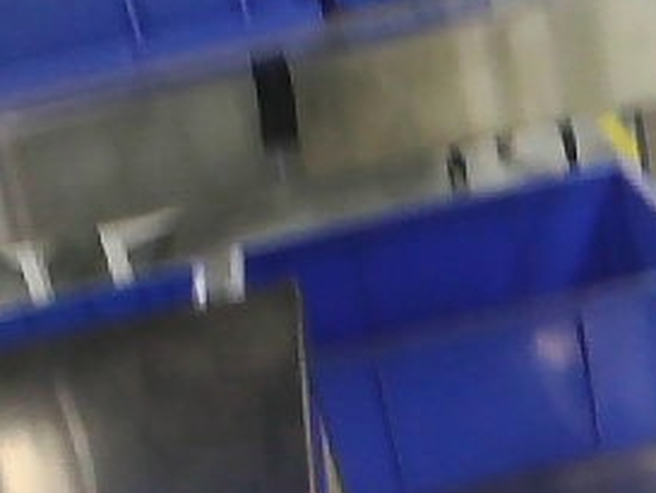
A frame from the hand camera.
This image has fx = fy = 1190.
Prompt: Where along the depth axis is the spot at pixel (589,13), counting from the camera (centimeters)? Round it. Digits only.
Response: 56

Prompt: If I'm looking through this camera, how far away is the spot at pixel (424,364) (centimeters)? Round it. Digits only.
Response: 110

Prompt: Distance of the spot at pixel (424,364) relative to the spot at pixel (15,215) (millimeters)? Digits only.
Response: 580

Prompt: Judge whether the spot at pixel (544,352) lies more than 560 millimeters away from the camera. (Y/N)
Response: Y

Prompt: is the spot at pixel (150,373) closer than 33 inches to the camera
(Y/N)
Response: Y

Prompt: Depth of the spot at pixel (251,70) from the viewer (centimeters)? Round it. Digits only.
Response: 57

